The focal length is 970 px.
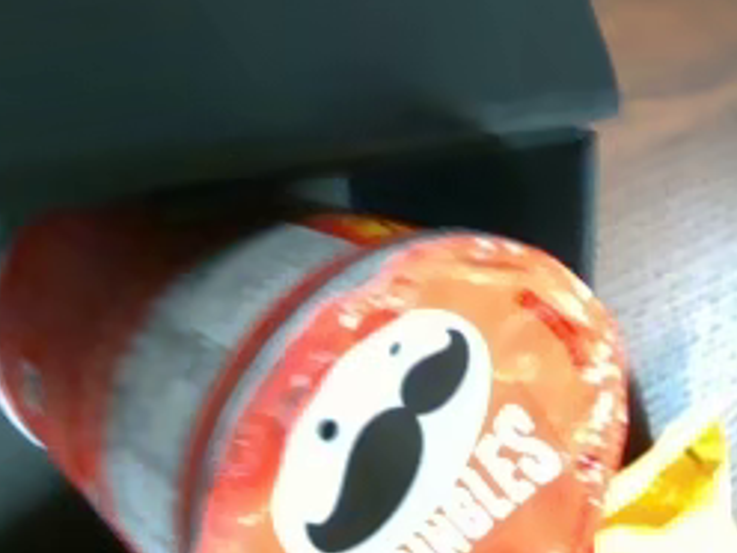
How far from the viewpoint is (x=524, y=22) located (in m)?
0.151

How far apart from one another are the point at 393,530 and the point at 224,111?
5.7 centimetres

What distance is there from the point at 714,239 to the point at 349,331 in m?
0.235

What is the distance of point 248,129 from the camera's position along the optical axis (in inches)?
4.89

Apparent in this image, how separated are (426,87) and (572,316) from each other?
0.127 feet

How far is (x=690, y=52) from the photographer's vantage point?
11.35 inches

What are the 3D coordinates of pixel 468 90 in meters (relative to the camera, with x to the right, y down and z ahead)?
(0.015, -0.027, 0.143)

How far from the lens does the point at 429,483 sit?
12.2 centimetres

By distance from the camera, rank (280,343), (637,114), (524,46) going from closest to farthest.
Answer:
(280,343), (524,46), (637,114)

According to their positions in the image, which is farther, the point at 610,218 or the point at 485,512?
the point at 610,218

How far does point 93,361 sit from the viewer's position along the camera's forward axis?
13.7 centimetres

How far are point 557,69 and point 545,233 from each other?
0.029 metres

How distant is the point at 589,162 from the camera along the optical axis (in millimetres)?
162

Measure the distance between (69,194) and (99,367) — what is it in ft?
0.103

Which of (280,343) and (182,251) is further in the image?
(182,251)

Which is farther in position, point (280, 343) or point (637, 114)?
point (637, 114)

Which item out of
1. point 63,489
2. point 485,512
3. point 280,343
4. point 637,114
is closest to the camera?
point 280,343

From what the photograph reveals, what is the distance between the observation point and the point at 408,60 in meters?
0.139

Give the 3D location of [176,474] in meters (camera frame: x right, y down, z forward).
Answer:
(-0.022, 0.023, 0.112)

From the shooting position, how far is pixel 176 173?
0.119m

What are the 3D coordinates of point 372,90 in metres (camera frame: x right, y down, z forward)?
(0.001, -0.025, 0.135)

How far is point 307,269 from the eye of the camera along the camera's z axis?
0.116 meters

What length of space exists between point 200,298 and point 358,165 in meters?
0.029
